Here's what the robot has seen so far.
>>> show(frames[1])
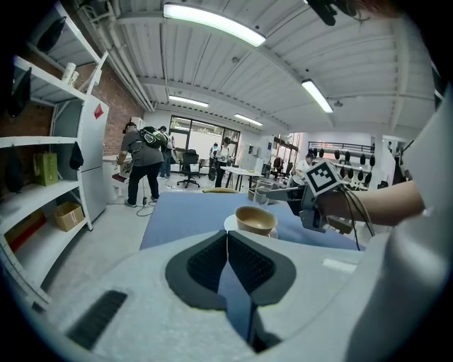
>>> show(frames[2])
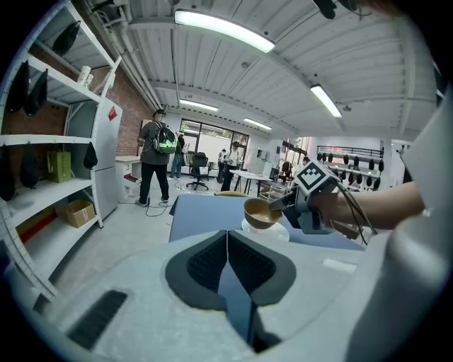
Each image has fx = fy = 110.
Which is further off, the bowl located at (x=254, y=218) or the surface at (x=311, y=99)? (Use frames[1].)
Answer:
the surface at (x=311, y=99)
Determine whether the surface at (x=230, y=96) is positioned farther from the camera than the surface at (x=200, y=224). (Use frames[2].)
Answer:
yes
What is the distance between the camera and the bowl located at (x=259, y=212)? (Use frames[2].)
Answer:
approx. 32 centimeters
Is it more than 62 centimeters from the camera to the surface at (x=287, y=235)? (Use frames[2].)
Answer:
no
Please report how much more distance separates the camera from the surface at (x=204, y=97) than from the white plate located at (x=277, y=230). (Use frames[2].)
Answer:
approx. 233 centimeters
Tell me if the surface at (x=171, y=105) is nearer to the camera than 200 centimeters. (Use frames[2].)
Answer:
no
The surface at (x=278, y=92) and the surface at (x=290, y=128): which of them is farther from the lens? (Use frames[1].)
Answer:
the surface at (x=290, y=128)
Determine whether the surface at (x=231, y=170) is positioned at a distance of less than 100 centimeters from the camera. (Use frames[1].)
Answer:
no
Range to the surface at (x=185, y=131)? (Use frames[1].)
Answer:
approx. 435 centimeters
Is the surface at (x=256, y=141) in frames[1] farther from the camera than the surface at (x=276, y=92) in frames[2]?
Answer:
yes
